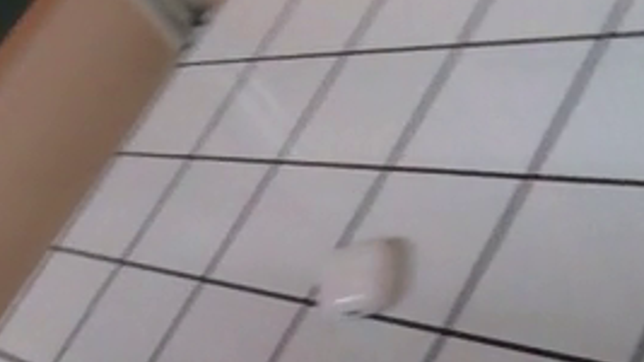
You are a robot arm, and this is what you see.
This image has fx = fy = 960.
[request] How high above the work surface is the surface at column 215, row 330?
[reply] 0.0 cm
